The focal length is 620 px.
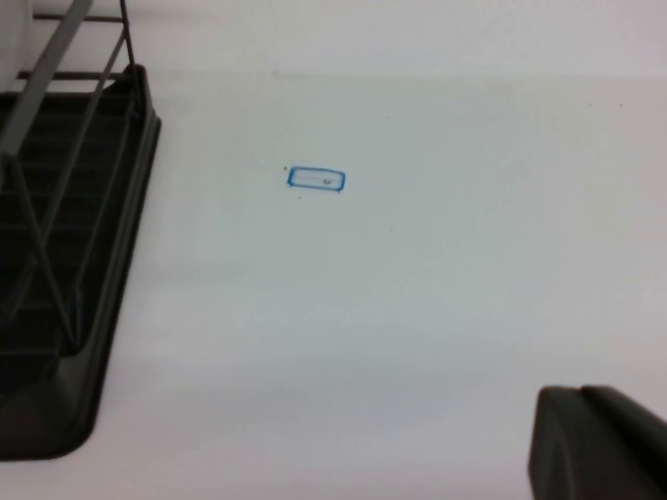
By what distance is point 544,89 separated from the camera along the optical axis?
1.701 feet

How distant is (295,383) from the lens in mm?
297

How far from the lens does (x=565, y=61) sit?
1.747ft

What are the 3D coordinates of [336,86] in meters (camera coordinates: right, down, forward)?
(0.009, -0.138, 0.509)

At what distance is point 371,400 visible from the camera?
29.3cm

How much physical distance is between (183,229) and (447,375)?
0.570 ft

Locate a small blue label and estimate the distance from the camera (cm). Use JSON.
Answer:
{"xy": [316, 179], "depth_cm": 41.8}

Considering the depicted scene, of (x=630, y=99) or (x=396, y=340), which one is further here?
(x=630, y=99)

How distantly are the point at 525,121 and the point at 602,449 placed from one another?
0.429m

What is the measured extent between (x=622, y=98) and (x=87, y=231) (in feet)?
1.399

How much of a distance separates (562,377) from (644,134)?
258 mm

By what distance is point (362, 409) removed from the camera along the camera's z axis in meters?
0.289

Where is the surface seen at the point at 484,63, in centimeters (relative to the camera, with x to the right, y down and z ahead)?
(13.4, -16.3, 53.1)

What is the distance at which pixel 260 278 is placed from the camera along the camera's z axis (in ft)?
1.136

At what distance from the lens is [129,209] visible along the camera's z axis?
1.200 feet

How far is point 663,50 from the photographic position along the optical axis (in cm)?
52.8
